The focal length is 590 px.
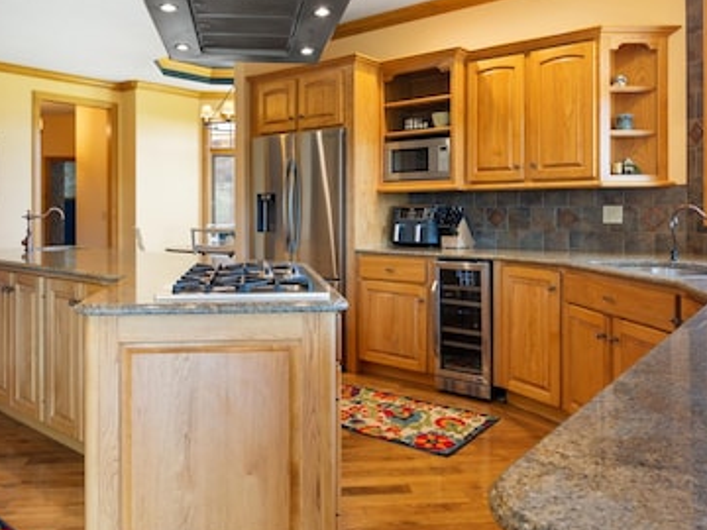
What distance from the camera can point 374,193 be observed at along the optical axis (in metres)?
4.18

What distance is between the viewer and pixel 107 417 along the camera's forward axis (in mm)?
1684

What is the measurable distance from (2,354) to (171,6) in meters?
2.09

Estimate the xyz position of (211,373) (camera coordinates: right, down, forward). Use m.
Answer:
(-0.42, 0.32, 1.73)

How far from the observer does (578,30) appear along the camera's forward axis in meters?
3.41

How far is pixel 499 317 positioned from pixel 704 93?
5.30 feet

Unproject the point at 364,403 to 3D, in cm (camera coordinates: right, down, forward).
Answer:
(5, 79, 349)

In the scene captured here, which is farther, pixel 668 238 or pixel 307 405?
pixel 668 238

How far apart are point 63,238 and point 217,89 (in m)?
3.38

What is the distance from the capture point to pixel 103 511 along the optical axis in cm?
170

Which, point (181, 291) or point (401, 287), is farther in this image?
point (401, 287)

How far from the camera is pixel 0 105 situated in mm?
5594

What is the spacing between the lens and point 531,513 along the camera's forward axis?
51 cm

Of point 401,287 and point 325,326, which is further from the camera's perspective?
point 401,287

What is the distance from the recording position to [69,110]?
8068mm

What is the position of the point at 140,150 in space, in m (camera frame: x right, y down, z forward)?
(-2.44, -1.31, 6.48)

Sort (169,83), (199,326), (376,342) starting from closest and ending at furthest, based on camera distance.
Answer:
1. (199,326)
2. (376,342)
3. (169,83)

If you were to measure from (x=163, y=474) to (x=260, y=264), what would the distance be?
1.08m

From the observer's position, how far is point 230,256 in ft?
17.9

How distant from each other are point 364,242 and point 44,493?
2.44m

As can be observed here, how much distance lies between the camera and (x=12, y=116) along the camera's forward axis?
5691mm

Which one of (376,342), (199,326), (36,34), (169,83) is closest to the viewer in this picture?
(199,326)

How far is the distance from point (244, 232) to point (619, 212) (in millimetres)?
2618
